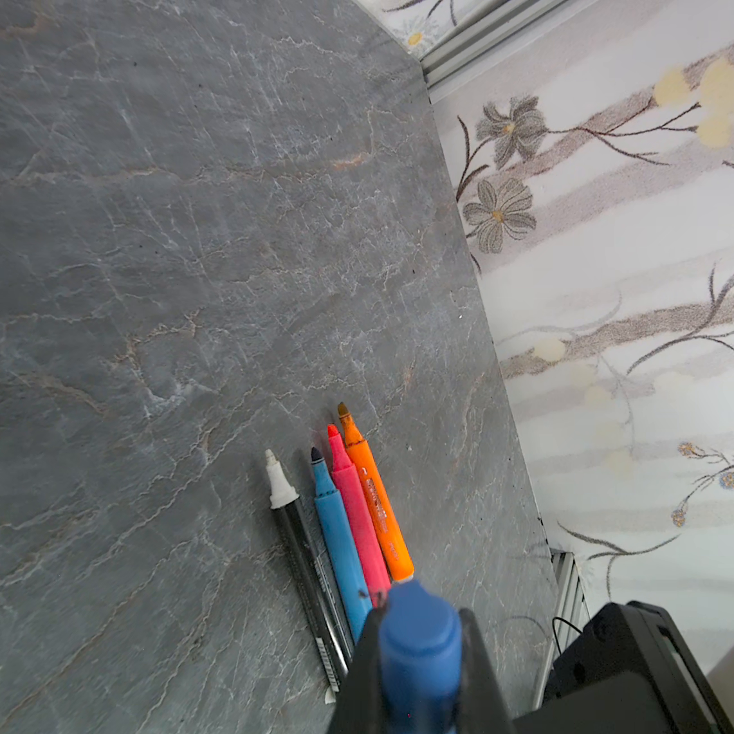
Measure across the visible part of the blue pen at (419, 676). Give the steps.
Actual size ~ 1.3 cm
Endpoints: (381, 676), (460, 676)
Size in the image = 460 - 381 = 79 px
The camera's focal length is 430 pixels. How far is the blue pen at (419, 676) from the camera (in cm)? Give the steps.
Depth = focal length * actual size / size in the image = 430 * 1.3 / 79 = 7.1 cm
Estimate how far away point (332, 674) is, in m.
0.220
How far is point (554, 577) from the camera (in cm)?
61.0
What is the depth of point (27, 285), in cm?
15.0
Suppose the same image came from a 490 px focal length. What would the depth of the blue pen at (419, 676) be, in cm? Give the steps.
Depth = focal length * actual size / size in the image = 490 * 1.3 / 79 = 8.1 cm
